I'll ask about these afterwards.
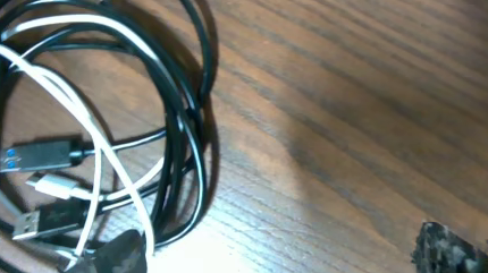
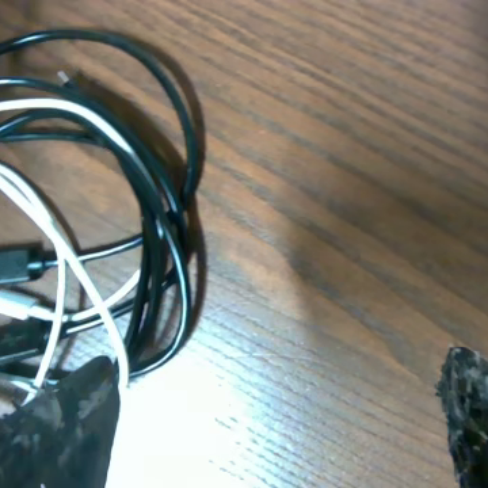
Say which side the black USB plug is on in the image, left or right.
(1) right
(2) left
2
